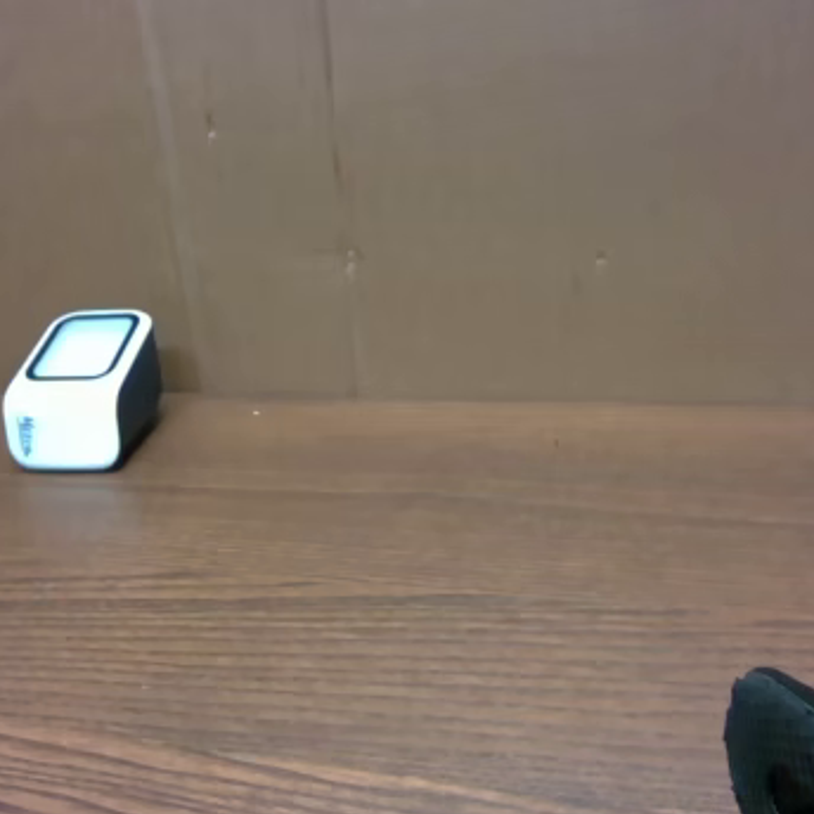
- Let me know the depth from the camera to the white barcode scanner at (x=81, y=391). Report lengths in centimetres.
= 55
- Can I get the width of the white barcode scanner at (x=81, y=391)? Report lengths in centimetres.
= 11
